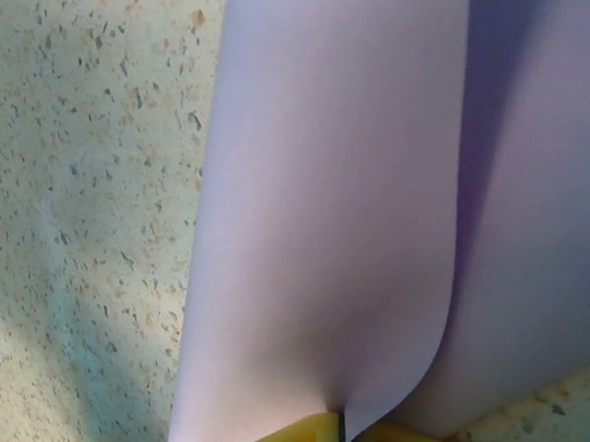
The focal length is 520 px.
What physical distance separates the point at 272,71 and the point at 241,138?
1.3 centimetres

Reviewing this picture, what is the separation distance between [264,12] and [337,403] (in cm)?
6.5

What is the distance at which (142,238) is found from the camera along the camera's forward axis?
13.4cm

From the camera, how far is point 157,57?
0.376ft

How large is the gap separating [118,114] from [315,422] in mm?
89

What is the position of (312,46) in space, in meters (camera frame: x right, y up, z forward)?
(0.003, 0.025, 0.076)

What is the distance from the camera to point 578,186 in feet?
0.189

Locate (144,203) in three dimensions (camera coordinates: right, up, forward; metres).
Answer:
(-0.036, 0.004, 0.130)

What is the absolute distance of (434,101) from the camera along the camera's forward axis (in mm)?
67

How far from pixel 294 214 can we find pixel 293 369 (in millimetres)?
29

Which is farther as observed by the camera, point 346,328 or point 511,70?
point 346,328

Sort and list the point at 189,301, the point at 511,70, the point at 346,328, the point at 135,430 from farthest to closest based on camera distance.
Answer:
the point at 135,430 > the point at 189,301 > the point at 346,328 > the point at 511,70

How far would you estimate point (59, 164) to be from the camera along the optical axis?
161 mm

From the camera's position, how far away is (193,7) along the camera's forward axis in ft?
0.339

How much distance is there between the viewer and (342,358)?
0.276 feet

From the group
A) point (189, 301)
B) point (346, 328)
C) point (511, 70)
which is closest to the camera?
point (511, 70)

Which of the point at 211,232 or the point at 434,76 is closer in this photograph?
the point at 434,76

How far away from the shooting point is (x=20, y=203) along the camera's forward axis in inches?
7.58

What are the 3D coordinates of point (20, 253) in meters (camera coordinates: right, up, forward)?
(-0.104, -0.013, 0.203)

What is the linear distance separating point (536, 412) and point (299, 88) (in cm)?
5.8

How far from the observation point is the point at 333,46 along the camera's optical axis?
0.074m

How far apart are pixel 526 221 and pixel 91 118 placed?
117 millimetres

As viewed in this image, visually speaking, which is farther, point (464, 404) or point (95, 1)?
point (95, 1)
